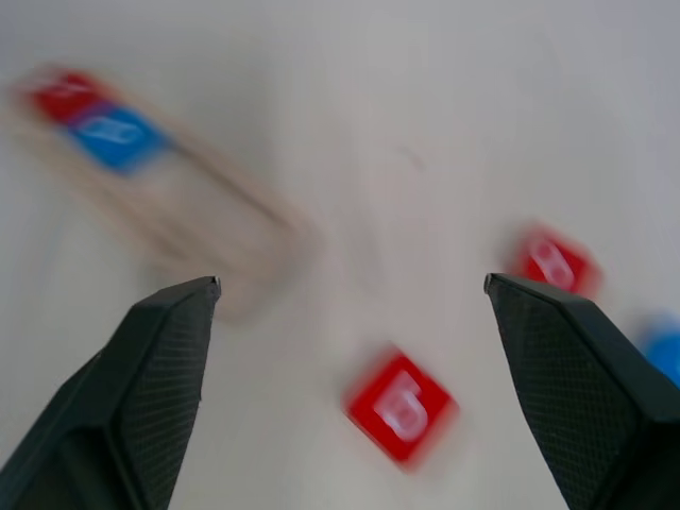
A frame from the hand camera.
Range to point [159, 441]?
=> 0.068 m
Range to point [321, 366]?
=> 0.192 m
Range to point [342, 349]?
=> 0.197 m
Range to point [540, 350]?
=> 0.080 m
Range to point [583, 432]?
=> 0.067 m
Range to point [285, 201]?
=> 0.226 m
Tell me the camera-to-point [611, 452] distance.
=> 0.061 m
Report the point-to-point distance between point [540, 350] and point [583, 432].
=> 0.017 m
